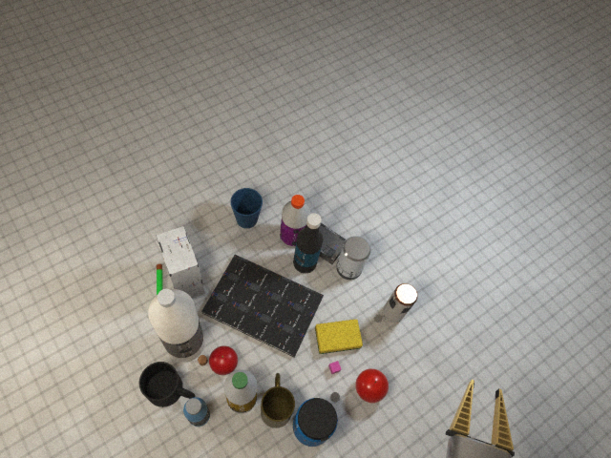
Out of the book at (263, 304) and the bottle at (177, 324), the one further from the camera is the book.
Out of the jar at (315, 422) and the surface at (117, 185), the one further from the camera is the surface at (117, 185).
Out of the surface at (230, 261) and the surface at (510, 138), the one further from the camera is the surface at (510, 138).
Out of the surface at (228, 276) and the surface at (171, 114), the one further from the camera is the surface at (171, 114).
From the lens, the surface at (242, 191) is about 1.3 m away.
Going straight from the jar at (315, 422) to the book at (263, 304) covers 0.3 m.
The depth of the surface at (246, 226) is 1.4 m.
